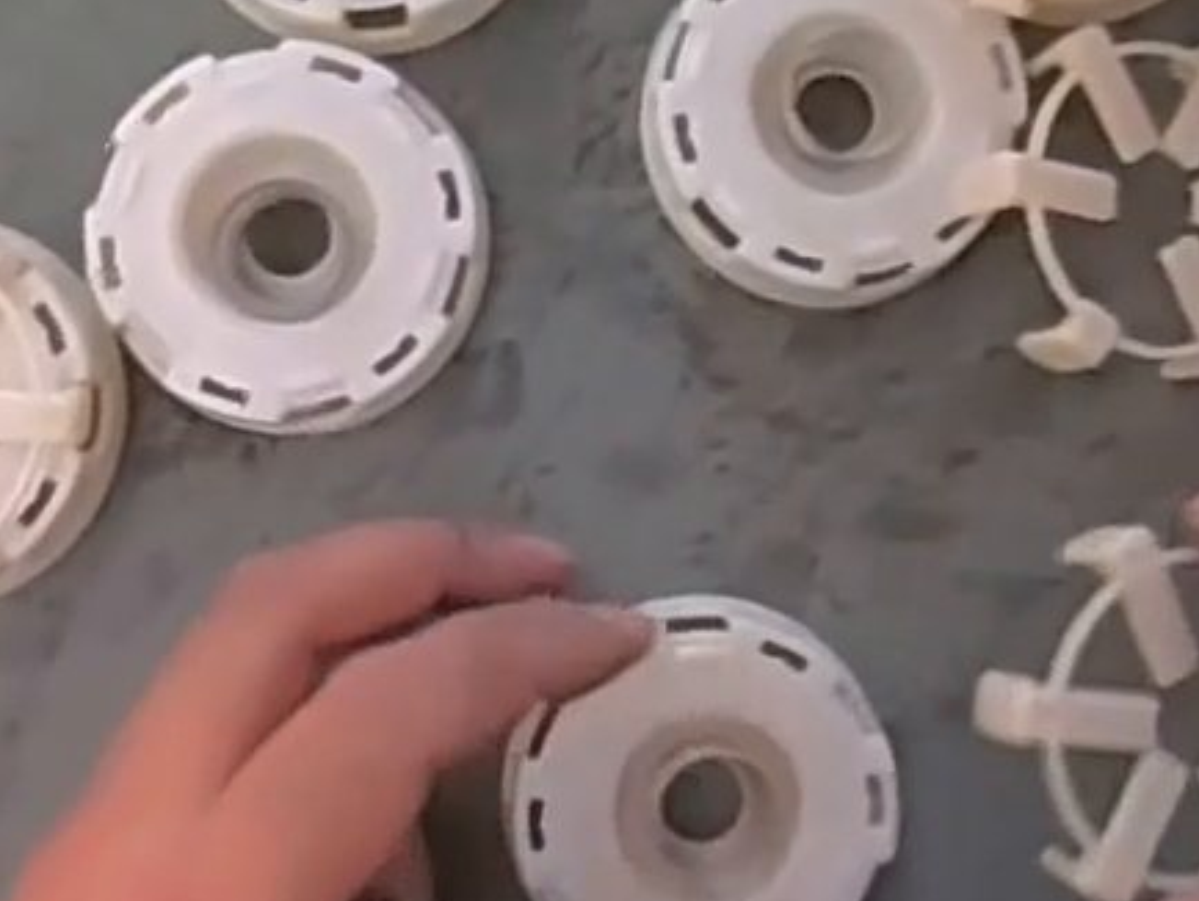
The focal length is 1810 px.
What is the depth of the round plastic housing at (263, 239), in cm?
31.7
